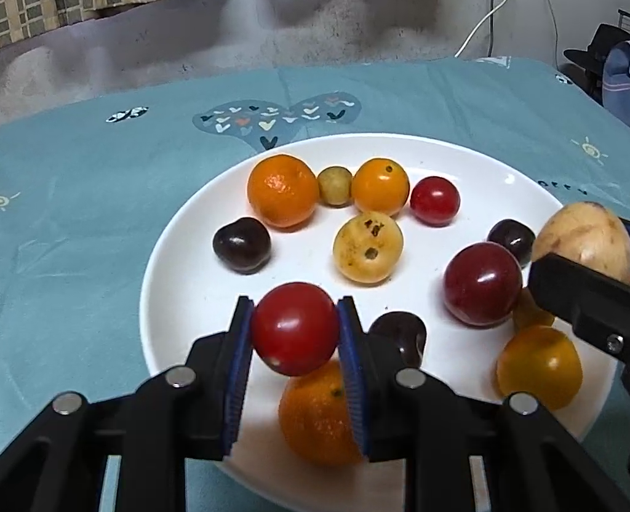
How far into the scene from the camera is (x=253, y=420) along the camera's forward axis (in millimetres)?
154

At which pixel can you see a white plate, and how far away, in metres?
[182,263], 0.201 metres

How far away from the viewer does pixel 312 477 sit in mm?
127

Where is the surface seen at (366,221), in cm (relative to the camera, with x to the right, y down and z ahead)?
(2.7, -1.8, 19.5)

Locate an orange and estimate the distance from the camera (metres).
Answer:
[317, 425], 0.126 metres

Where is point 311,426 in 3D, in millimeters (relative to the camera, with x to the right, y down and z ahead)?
(-1, 61, 126)

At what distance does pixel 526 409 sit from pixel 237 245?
16.8 cm

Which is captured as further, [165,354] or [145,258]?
[145,258]

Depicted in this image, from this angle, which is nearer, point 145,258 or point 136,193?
point 145,258

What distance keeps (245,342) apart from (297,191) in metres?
0.14

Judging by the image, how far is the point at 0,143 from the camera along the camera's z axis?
35.9cm

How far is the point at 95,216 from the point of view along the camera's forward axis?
25.6 cm

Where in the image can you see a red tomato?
(294, 337)

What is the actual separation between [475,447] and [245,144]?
11.10 inches

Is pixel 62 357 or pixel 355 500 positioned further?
pixel 62 357

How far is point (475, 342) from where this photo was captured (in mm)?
182

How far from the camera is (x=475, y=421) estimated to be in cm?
7.4

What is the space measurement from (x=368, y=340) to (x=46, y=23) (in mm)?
906

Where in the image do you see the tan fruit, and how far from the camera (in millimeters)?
(583,244), 95 millimeters

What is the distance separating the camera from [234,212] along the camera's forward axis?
0.24 metres

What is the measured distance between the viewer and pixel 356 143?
27.3cm
